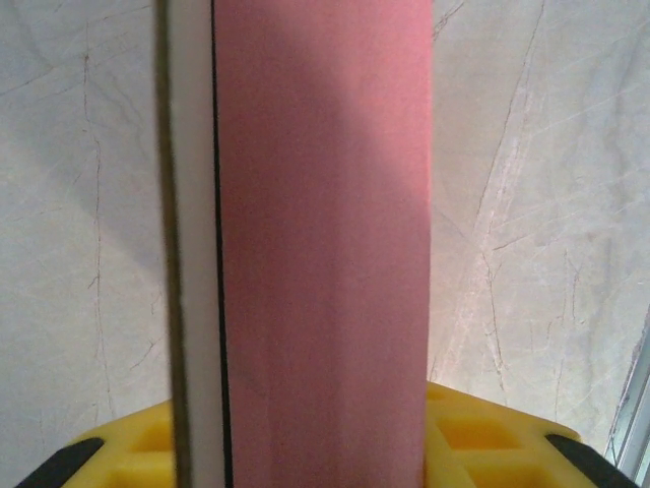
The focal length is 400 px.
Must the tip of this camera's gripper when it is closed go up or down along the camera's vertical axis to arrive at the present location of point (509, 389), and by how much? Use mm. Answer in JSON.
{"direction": "down", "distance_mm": 33}

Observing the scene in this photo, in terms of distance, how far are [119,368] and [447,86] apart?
0.196 meters

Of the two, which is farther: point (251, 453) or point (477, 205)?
point (477, 205)

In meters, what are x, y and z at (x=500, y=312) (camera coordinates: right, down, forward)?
(0.084, 0.031, 0.185)

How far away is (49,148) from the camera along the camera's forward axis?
0.175 meters

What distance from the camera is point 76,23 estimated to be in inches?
6.72

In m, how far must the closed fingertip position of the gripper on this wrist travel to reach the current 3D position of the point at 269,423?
0.039

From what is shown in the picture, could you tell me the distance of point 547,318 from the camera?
0.607 feet

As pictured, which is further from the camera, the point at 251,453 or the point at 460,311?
the point at 460,311

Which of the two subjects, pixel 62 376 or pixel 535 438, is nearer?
pixel 535 438

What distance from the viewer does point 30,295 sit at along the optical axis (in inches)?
7.10

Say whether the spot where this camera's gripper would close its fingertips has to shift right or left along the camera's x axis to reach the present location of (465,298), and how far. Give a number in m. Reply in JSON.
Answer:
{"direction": "right", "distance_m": 0.067}

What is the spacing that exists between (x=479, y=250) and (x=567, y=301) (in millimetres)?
49

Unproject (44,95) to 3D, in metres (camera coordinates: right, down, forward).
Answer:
(-0.121, -0.066, 0.173)

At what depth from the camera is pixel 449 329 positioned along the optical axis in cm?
18.5

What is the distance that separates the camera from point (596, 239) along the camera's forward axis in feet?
0.598

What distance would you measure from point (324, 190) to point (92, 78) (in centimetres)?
17.0

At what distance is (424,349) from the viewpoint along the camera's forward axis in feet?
0.180

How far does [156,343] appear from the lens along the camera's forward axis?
0.601 feet

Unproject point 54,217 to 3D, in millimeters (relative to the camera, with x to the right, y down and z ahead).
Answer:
(-119, -13, 177)

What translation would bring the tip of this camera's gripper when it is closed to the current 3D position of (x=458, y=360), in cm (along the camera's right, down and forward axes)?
(6.4, 1.9, 9.3)

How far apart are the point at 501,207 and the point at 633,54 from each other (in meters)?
0.088

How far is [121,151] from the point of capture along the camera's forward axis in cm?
17.6

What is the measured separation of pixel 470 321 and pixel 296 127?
0.160 metres

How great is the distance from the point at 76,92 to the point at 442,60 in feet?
0.529
